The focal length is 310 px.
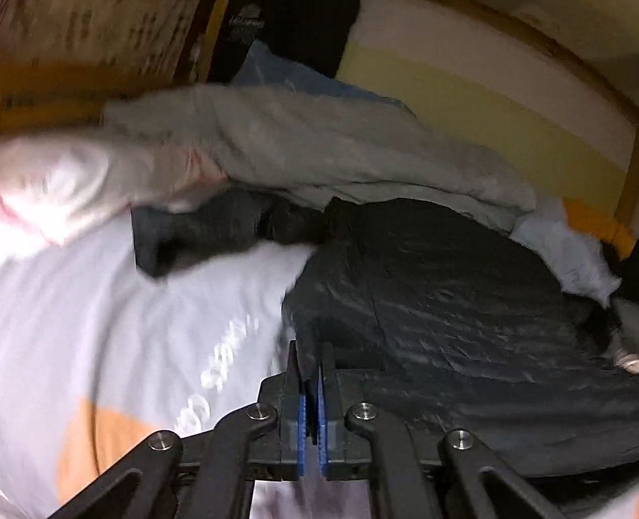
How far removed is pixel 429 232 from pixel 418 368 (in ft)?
1.220

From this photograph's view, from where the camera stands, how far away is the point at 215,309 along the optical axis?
1.011 ft

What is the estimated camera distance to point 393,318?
358mm

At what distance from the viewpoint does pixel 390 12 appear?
3.095ft

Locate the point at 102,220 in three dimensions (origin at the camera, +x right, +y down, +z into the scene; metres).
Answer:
(-0.315, -0.059, 0.380)

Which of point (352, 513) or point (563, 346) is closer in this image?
point (352, 513)

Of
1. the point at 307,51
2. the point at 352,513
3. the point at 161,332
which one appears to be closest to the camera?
the point at 352,513

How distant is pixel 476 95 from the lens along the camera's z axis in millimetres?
1025

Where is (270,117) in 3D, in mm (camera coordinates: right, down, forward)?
(-127, -379, 772)

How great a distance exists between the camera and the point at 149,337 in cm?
24.1

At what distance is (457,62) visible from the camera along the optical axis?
3.242ft

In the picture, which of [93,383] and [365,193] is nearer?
[93,383]

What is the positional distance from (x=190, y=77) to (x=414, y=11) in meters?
0.966

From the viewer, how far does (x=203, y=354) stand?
0.248 m

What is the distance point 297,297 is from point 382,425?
0.278 metres

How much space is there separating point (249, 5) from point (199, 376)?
1.345m

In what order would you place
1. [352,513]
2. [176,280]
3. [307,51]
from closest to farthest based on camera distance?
1. [352,513]
2. [176,280]
3. [307,51]

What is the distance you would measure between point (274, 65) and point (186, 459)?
1256 mm

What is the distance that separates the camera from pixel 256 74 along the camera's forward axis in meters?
1.022

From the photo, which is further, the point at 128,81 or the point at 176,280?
the point at 128,81

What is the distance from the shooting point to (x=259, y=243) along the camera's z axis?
47.8 centimetres

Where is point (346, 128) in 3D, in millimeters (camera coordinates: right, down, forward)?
(74, -349, 793)

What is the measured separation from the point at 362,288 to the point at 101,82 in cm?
90.5
